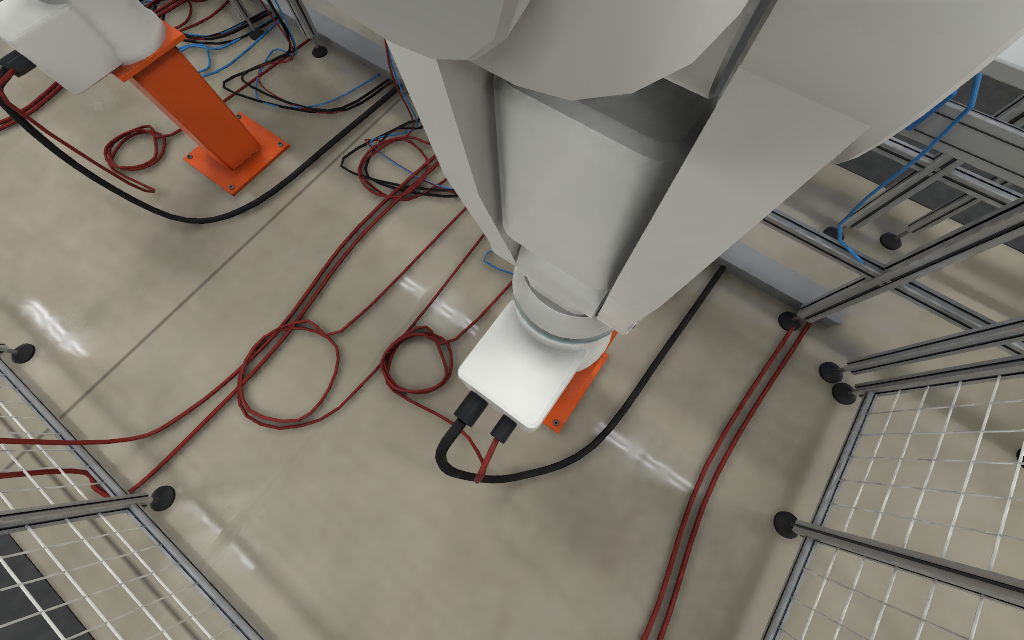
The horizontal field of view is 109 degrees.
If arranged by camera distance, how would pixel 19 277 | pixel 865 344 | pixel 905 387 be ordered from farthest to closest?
pixel 19 277, pixel 865 344, pixel 905 387

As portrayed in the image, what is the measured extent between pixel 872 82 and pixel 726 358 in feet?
3.658

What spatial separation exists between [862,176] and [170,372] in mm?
2229

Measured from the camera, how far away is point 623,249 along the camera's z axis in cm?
22.5

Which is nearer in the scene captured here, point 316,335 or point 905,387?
point 905,387

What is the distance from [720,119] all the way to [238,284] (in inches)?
54.00

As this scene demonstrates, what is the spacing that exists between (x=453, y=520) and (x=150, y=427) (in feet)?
2.838

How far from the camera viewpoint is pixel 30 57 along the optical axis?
0.784 meters

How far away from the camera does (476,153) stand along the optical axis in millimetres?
214

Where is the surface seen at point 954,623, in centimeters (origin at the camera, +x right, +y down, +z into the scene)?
(100.3, 68.8, 83.5)

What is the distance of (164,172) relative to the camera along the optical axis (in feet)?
4.183

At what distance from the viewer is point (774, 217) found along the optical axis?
81.8 cm

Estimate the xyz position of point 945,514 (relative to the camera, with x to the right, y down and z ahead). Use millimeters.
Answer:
(1064, 478, 905)

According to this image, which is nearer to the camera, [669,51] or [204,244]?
[669,51]

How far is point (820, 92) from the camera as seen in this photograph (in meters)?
0.078

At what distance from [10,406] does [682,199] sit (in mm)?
1731

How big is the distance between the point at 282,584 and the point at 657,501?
0.930 m

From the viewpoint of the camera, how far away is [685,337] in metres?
1.058

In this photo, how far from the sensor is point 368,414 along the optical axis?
1.003 meters

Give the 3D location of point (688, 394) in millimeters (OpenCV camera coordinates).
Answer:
(482, 203, 1007)

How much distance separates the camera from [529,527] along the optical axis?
91.0 centimetres

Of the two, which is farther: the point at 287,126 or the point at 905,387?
the point at 287,126

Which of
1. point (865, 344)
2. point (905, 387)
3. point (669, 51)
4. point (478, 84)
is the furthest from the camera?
point (865, 344)
